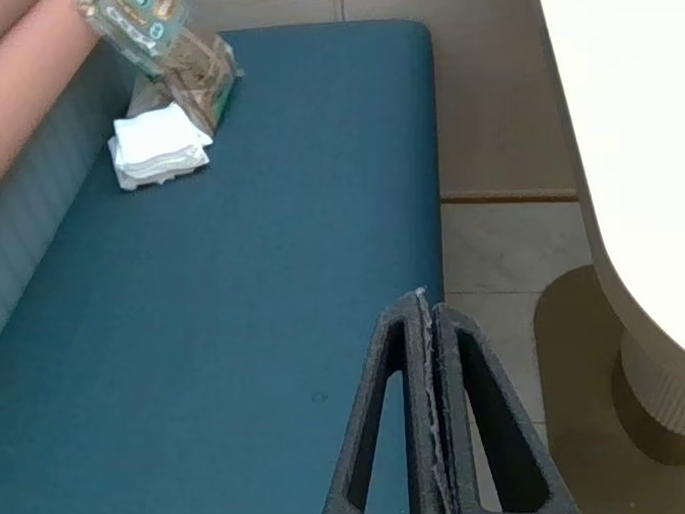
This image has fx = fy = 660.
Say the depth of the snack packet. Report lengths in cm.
97.4 centimetres
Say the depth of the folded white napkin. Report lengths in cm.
94.7 centimetres
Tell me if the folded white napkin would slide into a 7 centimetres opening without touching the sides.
no
